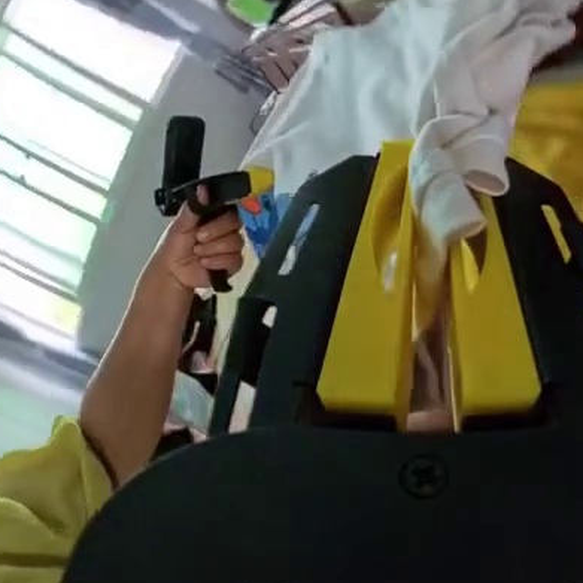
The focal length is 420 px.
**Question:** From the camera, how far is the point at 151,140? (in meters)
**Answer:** 3.001 m

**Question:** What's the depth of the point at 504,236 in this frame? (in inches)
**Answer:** 3.1 in

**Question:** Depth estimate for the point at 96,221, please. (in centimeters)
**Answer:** 325.8 cm

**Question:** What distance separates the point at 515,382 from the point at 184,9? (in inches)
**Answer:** 123.9 in

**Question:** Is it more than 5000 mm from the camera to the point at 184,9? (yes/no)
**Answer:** no

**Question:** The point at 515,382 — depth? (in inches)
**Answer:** 2.5 in

